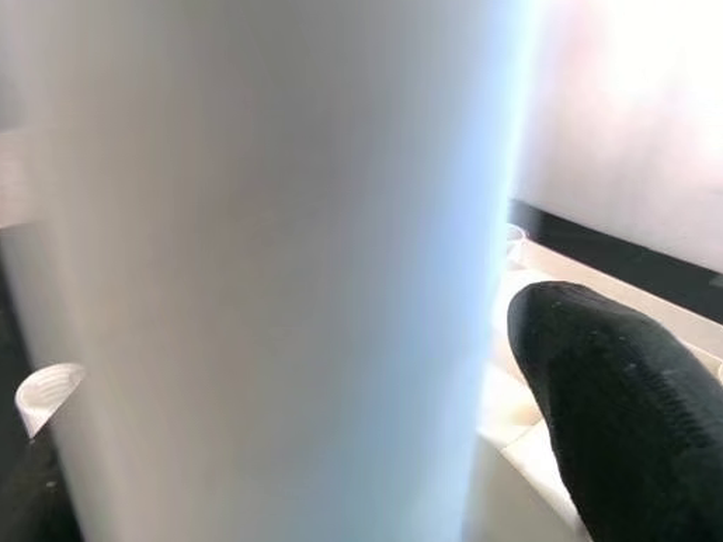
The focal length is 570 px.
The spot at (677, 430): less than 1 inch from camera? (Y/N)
N
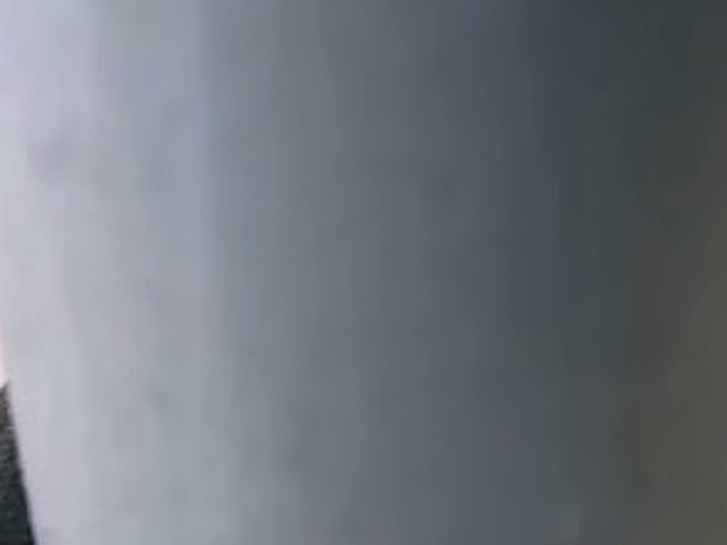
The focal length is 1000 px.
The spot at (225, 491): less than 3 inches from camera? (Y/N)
Y
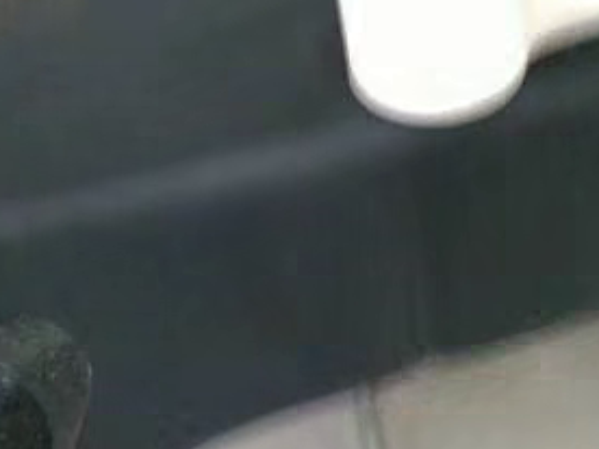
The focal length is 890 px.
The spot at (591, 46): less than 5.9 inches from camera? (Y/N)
N
